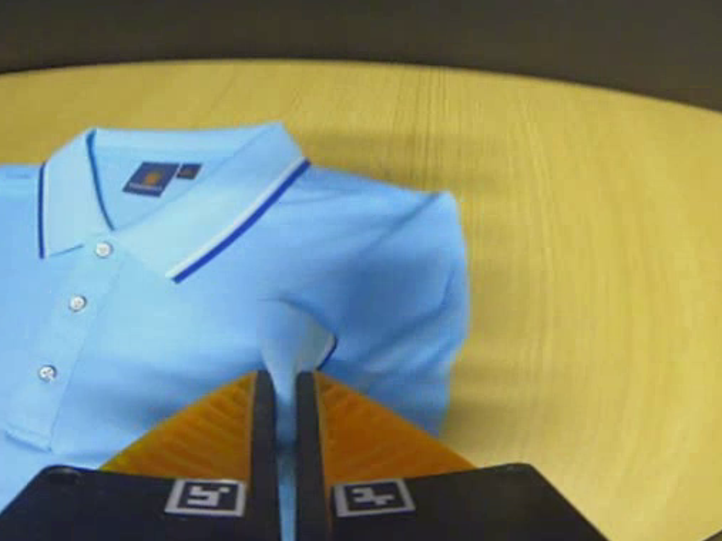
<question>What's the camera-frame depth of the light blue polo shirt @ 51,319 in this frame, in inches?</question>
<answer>7.4 inches</answer>
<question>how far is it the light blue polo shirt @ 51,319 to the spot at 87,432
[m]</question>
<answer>0.076 metres</answer>
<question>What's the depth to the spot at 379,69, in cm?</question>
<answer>32.7 centimetres</answer>
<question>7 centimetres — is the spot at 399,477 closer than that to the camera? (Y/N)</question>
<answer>N</answer>
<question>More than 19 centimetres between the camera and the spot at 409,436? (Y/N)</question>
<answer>N</answer>
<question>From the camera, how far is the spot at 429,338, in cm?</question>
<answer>19.5 centimetres</answer>
